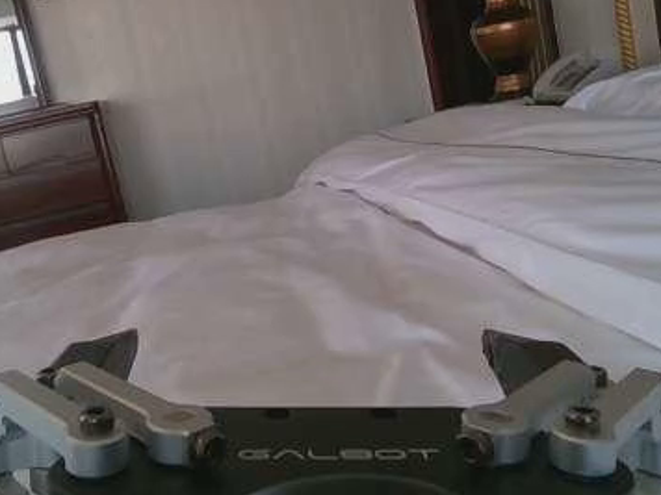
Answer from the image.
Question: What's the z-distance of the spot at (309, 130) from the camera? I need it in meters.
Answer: About 3.492 m.

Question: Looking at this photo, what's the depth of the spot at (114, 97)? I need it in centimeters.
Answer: About 324.5 cm.

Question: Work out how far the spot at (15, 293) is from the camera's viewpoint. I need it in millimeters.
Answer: About 976 mm.

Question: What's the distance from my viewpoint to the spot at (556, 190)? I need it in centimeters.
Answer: About 70.0 cm.

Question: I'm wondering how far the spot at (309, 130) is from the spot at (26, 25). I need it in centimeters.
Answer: About 137.6 cm.

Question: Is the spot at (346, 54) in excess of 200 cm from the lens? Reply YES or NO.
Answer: YES.

